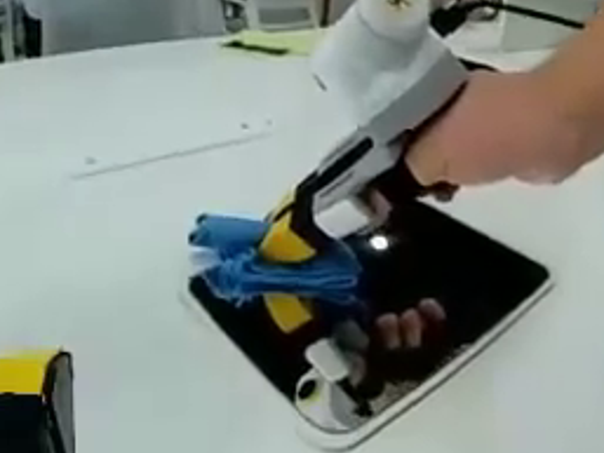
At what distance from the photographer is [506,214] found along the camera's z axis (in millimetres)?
448

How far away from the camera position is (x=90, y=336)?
293 mm

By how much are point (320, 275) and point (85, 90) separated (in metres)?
0.584

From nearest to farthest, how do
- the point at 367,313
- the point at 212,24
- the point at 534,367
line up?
1. the point at 534,367
2. the point at 367,313
3. the point at 212,24

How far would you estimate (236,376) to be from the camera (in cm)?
27.8

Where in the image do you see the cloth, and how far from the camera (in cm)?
(250,257), 34.2 cm

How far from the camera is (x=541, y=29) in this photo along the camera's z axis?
1238 millimetres

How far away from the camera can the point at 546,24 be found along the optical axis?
124.7 cm

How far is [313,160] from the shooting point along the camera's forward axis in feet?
1.757

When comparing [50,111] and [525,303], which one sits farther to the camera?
[50,111]

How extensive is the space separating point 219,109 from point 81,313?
0.424 metres

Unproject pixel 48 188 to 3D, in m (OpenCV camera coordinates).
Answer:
(-0.252, -0.028, 0.449)

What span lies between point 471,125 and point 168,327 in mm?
219

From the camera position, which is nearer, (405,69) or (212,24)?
(405,69)

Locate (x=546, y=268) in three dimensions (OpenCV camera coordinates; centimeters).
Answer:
(19.4, 4.0, 36.6)

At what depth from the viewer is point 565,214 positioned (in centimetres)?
44.9

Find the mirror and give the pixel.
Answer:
[457, 289]

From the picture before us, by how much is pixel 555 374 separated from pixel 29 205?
449 millimetres

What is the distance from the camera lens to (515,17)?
3.719 feet
